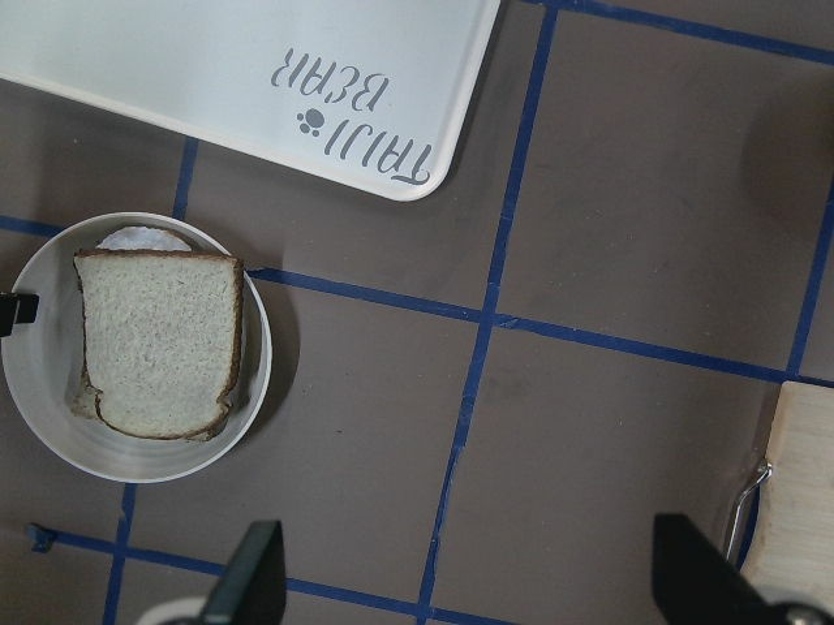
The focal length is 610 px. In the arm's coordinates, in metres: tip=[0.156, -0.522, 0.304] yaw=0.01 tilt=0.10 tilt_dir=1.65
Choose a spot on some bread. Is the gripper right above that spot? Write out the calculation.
Bread: at (160, 309)
Going straight down, the gripper lands at: (440, 383)
Gap right in the image: about -0.195 m
Gap up in the image: about 0.062 m
Image right, in the arm's axes = (cos(yaw), sin(yaw)) = (cos(0.01), sin(0.01)) = (1.000, 0.010)
Image up, in the arm's axes = (-sin(yaw), cos(yaw)) = (-0.010, 1.000)
Move = gap right * image right + gap up * image up = -0.195 * (1.000, 0.010) + 0.062 * (-0.010, 1.000) = (-0.196, 0.060) m
Target = tip + move = (0.156, -0.522) + (-0.196, 0.060) = (-0.040, -0.462) m
Distance to move = sqrt((-0.196)^2 + 0.060^2) = 0.205 m
Lined up (within 0.02 m)? 0.205 >= 0.02, so no
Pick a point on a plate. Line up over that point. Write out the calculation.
Plate: at (44, 350)
Going straight down, the gripper lands at: (440, 383)
Gap right in the image: about -0.303 m
Gap up in the image: about 0.032 m
Image right, in the arm's axes = (cos(yaw), sin(yaw)) = (cos(0.01), sin(0.01)) = (1.000, 0.010)
Image up, in the arm's axes = (-sin(yaw), cos(yaw)) = (-0.010, 1.000)
Move = gap right * image right + gap up * image up = -0.303 * (1.000, 0.010) + 0.032 * (-0.010, 1.000) = (-0.303, 0.029) m
Target = tip + move = (0.156, -0.522) + (-0.303, 0.029) = (-0.147, -0.493) m
Distance to move = sqrt((-0.303)^2 + 0.029^2) = 0.304 m
Already lined up (within 0.02 m)? 0.304 >= 0.02, so no
